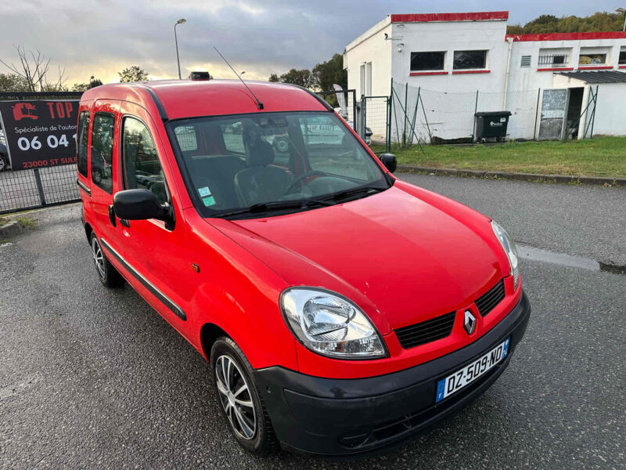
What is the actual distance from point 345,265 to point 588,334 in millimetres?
2338

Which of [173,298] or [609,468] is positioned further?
[173,298]

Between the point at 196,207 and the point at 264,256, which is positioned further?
the point at 196,207

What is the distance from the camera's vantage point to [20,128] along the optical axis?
7.46 m

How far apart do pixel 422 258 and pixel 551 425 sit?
1.25 meters

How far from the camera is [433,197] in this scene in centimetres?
293

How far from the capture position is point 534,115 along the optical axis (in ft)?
60.9

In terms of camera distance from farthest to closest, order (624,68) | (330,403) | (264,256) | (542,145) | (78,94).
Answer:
(624,68) > (542,145) > (78,94) > (264,256) > (330,403)

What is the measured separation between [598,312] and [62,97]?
9.10 metres

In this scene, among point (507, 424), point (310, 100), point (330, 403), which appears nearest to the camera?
point (330, 403)

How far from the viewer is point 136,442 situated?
238 centimetres

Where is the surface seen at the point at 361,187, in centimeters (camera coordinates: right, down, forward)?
(34, -33, 296)

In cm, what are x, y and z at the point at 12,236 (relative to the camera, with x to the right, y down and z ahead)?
(-466, 3, 664)

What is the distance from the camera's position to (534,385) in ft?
8.82

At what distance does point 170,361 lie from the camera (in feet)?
10.3

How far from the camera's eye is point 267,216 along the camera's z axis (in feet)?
8.08

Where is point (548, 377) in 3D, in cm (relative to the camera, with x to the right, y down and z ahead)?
(152, 92, 275)

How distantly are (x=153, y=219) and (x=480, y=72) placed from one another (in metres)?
18.5

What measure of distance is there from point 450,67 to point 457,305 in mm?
18196

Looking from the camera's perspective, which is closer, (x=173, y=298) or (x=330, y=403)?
(x=330, y=403)

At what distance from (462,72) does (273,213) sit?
18.0m

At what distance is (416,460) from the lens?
2172mm

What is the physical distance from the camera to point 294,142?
3115 millimetres
